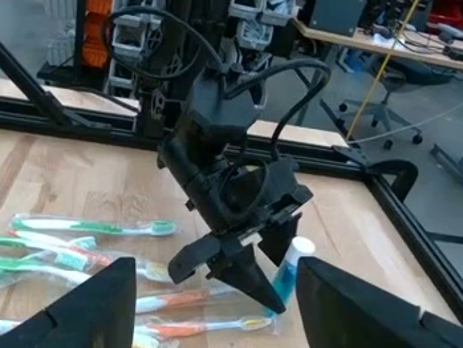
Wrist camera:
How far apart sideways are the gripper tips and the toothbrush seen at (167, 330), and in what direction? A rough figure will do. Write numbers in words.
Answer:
left two centimetres
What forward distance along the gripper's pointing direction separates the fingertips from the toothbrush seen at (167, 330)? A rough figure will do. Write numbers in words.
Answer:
twenty-four centimetres
